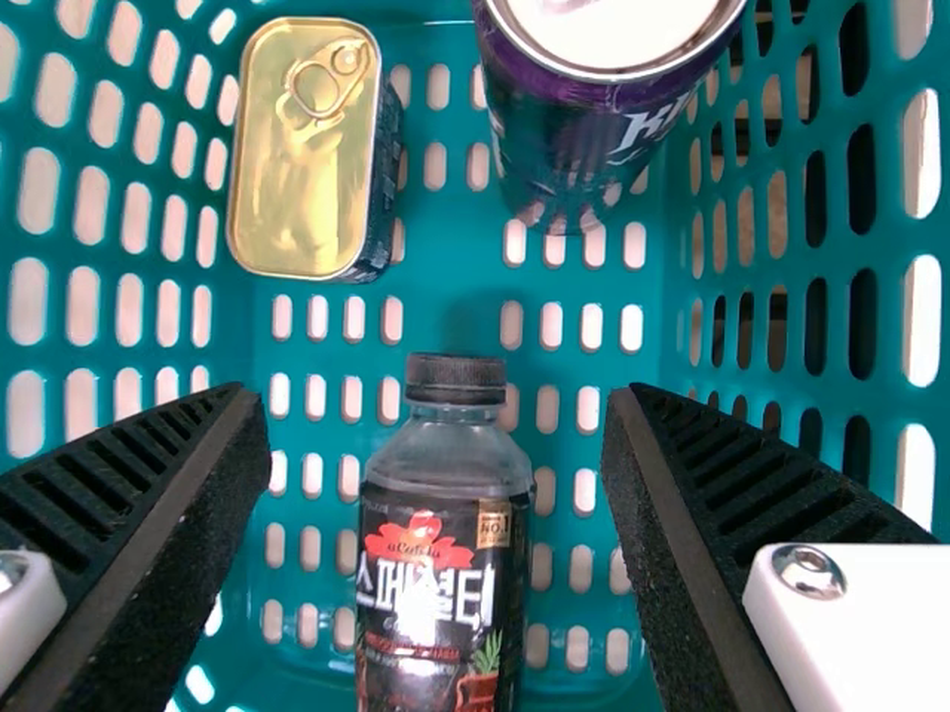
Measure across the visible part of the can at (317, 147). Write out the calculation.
Physical span: about 6.8 cm
Opposite edges: (234, 140), (400, 155)
Span in the image = sqrt((400 - 234)^2 + (155 - 140)^2) = 167 px
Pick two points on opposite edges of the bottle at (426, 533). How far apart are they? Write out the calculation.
Physical span: about 6.0 cm
Opposite edges: (360, 530), (528, 539)
Span in the image = sqrt((528 - 360)^2 + (539 - 530)^2) = 168 px
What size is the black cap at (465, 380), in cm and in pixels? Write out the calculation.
Physical span: about 3.8 cm
Opposite edges: (405, 376), (504, 384)
Span in the image = sqrt((504 - 405)^2 + (384 - 376)^2) = 99 px
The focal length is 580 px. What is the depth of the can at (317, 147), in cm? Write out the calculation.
Depth = focal length * physical span / span in the image = 580 * 6.8 / 167 = 23.6 cm
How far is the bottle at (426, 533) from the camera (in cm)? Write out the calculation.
Depth = focal length * physical span / span in the image = 580 * 6.0 / 168 = 20.7 cm
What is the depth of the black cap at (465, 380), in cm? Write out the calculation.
Depth = focal length * physical span / span in the image = 580 * 3.8 / 99 = 22.3 cm
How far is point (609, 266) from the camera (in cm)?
26.3
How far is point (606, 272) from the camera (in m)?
0.26
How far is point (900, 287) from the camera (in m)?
0.12
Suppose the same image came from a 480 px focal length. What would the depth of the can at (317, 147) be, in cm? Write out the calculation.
Depth = focal length * physical span / span in the image = 480 * 6.8 / 167 = 19.5 cm
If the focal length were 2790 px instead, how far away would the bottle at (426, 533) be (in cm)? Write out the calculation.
Depth = focal length * physical span / span in the image = 2790 * 6.0 / 168 = 99.6 cm
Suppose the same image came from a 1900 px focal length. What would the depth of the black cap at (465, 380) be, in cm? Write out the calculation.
Depth = focal length * physical span / span in the image = 1900 * 3.8 / 99 = 72.9 cm
